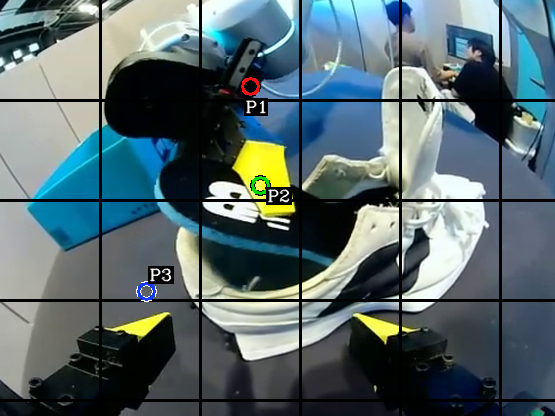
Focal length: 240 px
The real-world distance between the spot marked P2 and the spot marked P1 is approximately 86 mm.
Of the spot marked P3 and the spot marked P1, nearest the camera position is the spot marked P1.
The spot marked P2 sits 120 mm from the camera.
